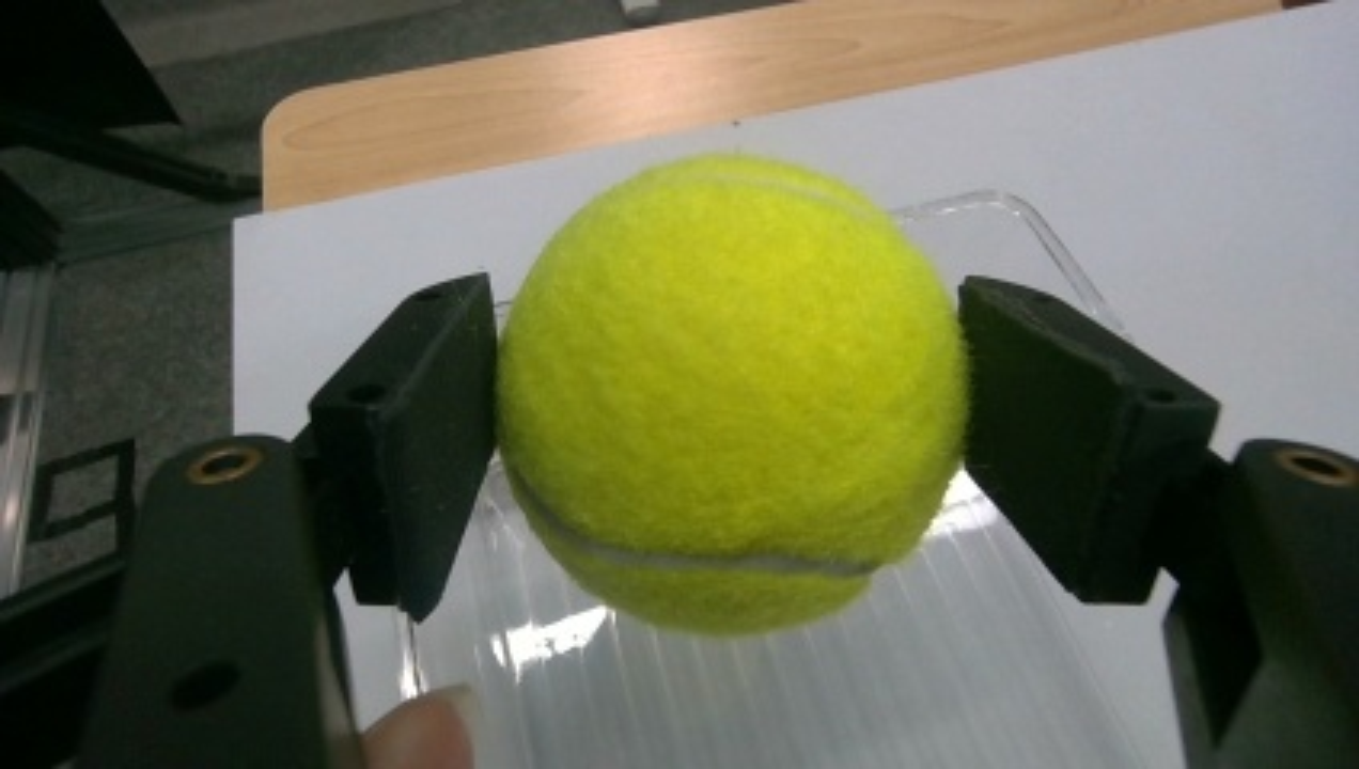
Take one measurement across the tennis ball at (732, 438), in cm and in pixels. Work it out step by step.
Physical size ~ 5.4 cm
Opposite edges: (732, 158), (732, 632)
Size in pixels = 632 - 158 = 474 px
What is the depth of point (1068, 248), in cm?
26.2
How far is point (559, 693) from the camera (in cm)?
18.6
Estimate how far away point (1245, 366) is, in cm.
23.6
